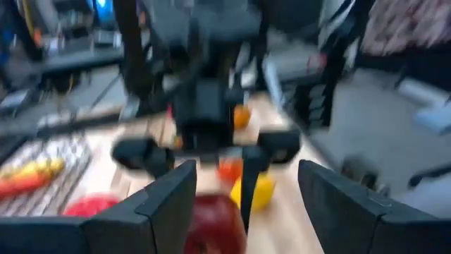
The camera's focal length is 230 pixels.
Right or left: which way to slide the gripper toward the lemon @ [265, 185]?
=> Right.
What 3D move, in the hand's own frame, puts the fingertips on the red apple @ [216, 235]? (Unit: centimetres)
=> Left: 1.8 centimetres, down: 8.0 centimetres, forward: 3.9 centimetres.
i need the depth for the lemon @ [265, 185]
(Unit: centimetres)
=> 34.1 centimetres.
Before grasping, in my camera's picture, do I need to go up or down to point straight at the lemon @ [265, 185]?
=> Down.
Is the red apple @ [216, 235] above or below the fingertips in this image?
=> Below.
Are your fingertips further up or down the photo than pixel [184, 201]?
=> Up.
